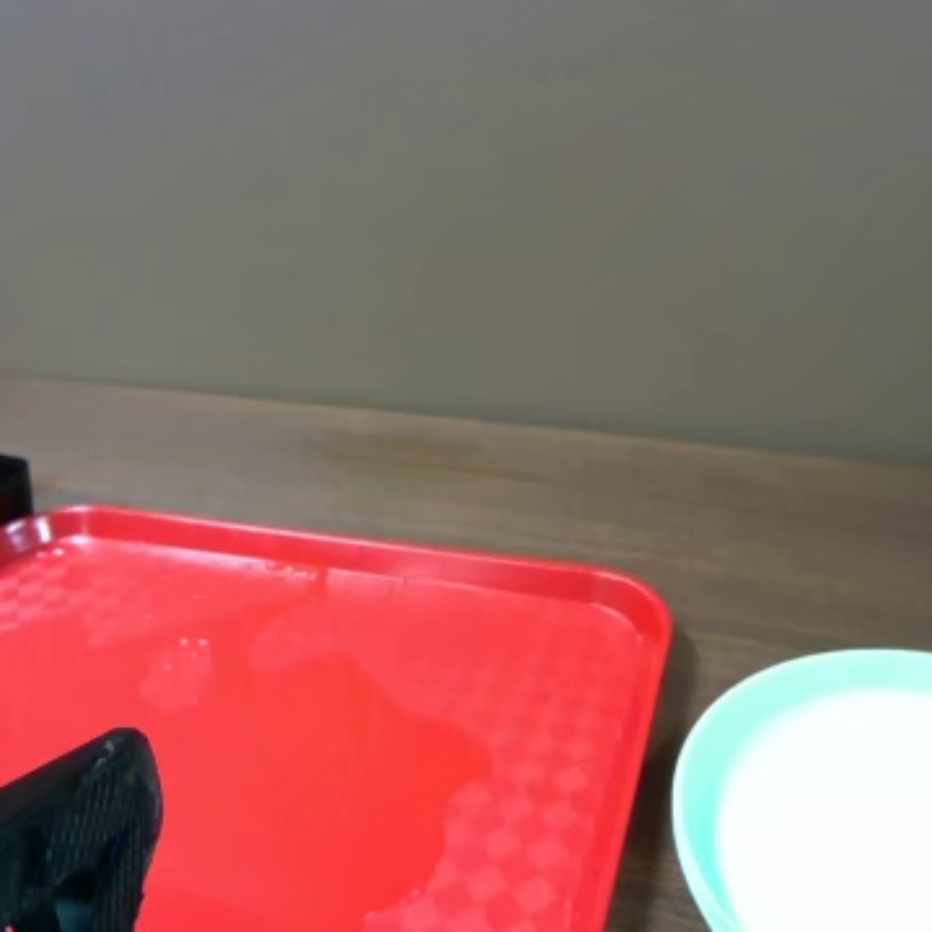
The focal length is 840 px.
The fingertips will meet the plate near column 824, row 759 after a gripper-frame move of 103 millimeters to the right, 175 millimeters down and 184 millimeters forward.
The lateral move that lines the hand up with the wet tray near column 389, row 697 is 78 millimeters to the left.
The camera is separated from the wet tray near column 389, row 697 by 373 millimeters.
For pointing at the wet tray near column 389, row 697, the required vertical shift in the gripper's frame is down.
